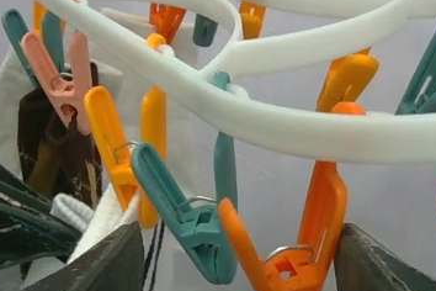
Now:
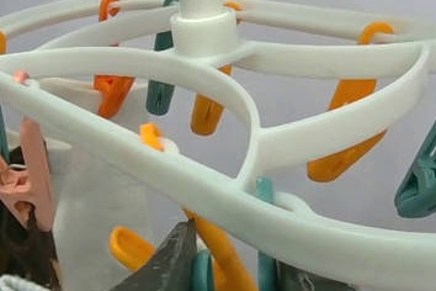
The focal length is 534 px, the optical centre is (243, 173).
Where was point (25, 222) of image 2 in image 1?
[67, 123]
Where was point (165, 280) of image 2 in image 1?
on the gripper
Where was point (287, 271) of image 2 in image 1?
on the gripper
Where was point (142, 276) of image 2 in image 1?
on the gripper
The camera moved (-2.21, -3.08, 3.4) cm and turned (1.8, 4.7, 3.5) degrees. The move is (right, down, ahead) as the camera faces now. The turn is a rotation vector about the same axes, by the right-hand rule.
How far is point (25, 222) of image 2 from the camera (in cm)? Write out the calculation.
In image 1: (67, 123)
Lens distortion: small
Corrected for the turn = (67, 123) rotated by (-1.8, -4.7, -3.5) degrees = (15, 151)
Shift in y = 151 − 222 = -71 px
Pixels from centre = 151 − 173 = -22 px
Depth = (focal length × move down − pixels from centre × move ahead) / shift = (534 × (-3.08) − (-22) × 3.4) / (-71) = (-1644.72 − (-74.8)) / (-71) = -1569.92 / (-71) = 22.1 cm
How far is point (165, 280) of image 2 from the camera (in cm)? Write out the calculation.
In image 1: it moves with the camera, so can't triangulate
Depth by eye ≈ 9.9 cm
